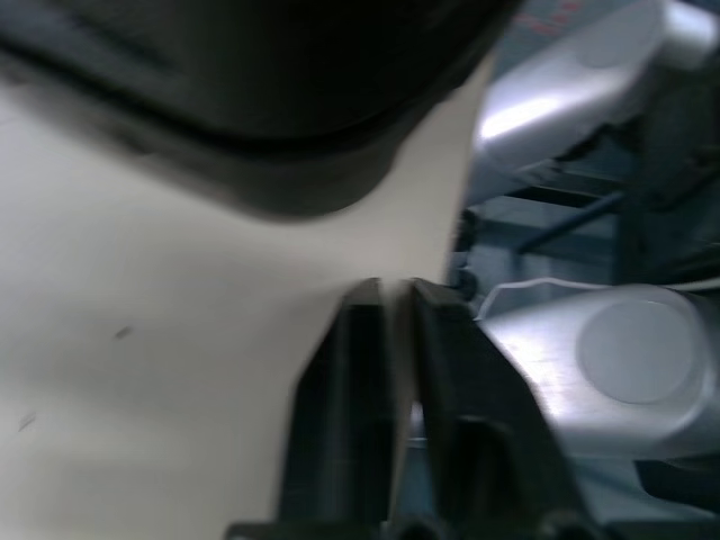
Tell me the distance from the viewpoint to pixel (x=351, y=282). Answer in centimeters. Answer: Approx. 10.4 cm
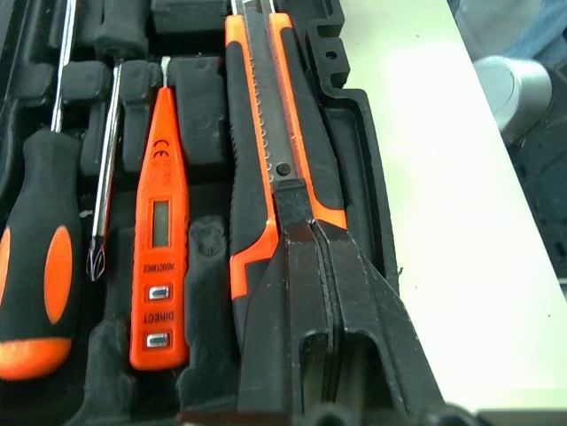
Tell me the distance from the viewpoint to the utility knife located at (x=267, y=160). Answer in centimeters. Answer: Approx. 12.1 cm
